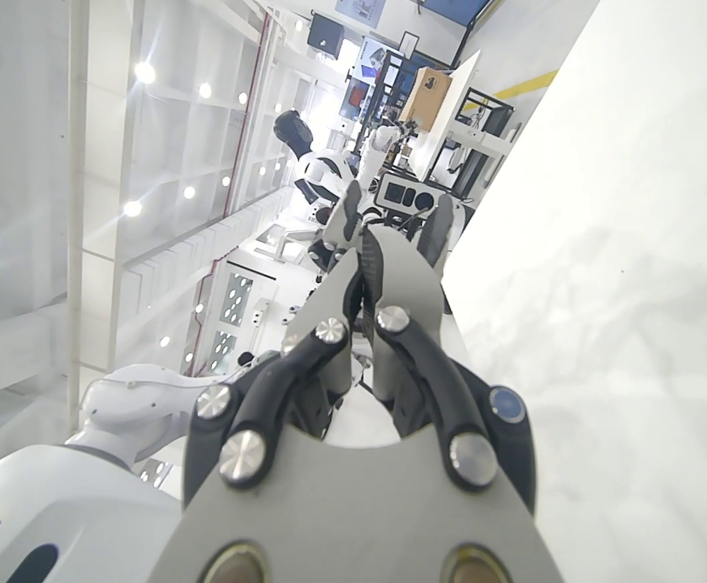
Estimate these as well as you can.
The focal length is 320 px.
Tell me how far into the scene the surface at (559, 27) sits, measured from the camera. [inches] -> It's about 64.4 in away.
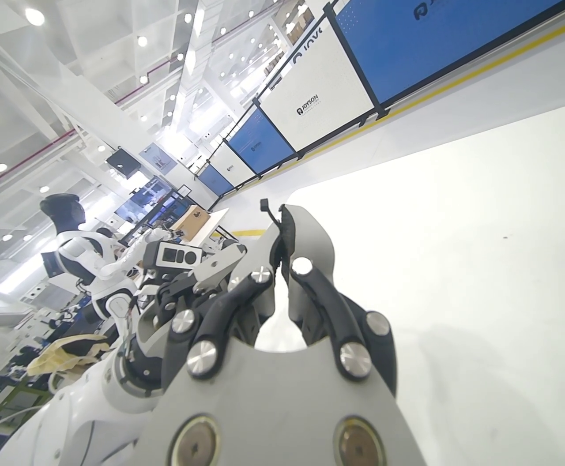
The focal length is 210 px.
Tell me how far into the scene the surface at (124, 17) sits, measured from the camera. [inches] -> It's about 138.4 in away.
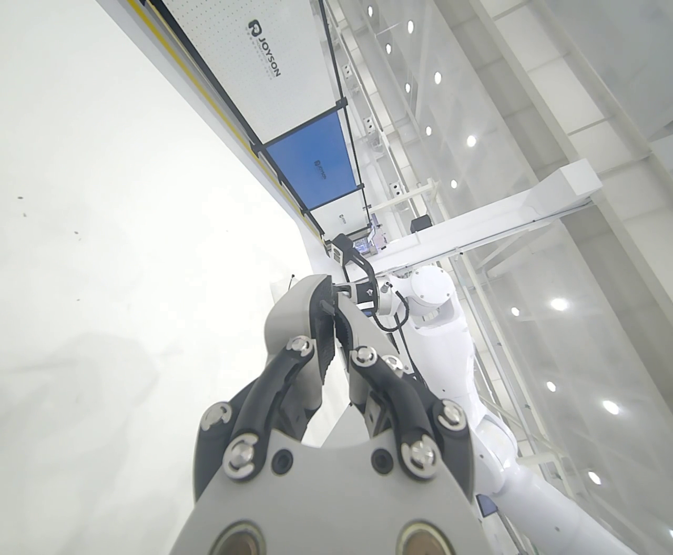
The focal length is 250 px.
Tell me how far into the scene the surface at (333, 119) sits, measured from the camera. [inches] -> It's about 85.2 in away.
